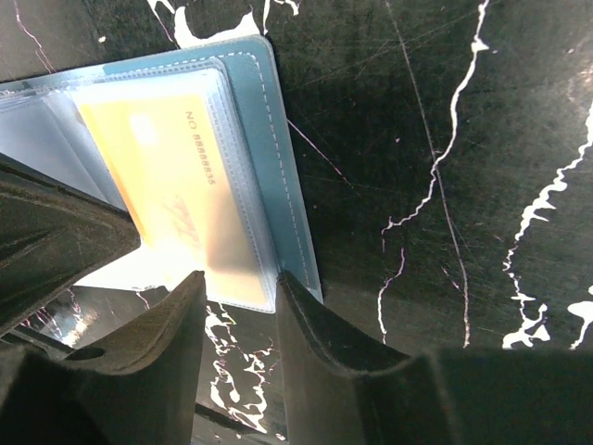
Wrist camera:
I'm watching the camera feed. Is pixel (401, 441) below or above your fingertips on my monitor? below
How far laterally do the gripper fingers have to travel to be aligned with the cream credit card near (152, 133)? 2.9 cm left
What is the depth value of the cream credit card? 13.6 cm
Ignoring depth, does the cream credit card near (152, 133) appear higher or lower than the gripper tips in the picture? higher
